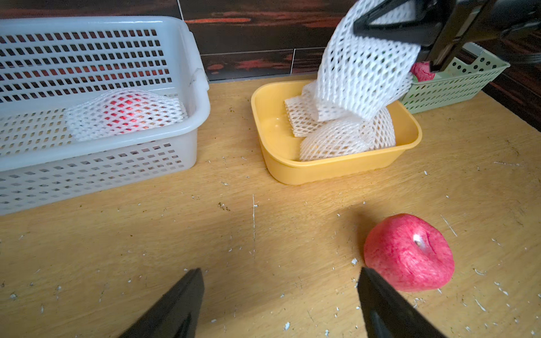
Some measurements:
- From the camera's view, which way, right or left, would the gripper need to slide to meet the red apple at pixel x=408, y=254?
- Right.
- Hit the red apple at pixel x=408, y=254 from its right side, as seen in the image: would it move toward the picture's middle?
- Yes.
